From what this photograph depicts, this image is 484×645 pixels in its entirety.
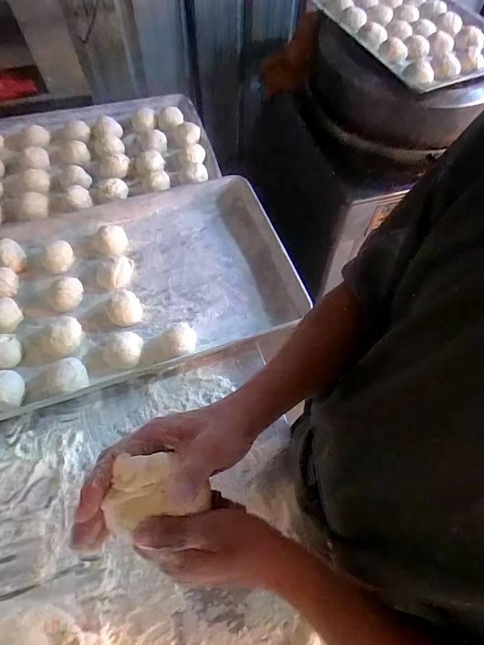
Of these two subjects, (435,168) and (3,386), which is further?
(435,168)

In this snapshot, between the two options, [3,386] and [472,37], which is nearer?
[3,386]

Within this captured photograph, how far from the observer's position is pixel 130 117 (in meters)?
1.055

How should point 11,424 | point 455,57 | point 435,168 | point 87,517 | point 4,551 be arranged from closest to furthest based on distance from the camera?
point 87,517
point 4,551
point 11,424
point 455,57
point 435,168

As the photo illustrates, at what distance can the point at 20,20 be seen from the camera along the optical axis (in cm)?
95.9

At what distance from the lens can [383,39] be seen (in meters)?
1.003

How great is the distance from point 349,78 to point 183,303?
73.7 cm

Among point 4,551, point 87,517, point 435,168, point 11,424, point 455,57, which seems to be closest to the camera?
point 87,517

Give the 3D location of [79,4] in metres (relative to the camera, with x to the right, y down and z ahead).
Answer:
(-0.502, -0.982, 1.285)

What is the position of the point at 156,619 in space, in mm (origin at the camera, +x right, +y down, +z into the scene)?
(-114, 399, 502)

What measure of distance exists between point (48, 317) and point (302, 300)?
481 millimetres

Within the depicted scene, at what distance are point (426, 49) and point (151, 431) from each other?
1.139 metres

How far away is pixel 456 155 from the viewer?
3.458 ft

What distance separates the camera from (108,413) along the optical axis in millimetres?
655

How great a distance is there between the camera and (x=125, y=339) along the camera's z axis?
68.4 centimetres

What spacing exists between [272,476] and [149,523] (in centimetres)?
34.2

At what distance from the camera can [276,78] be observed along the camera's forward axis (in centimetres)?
137.5

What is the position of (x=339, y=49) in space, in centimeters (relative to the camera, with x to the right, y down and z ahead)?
(24.5, -67.8, 99.7)

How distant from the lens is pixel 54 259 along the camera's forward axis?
787mm

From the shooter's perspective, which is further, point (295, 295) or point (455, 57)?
point (455, 57)

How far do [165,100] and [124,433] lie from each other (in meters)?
0.872

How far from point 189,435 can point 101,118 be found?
101.3 cm

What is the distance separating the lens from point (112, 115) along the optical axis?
1063mm
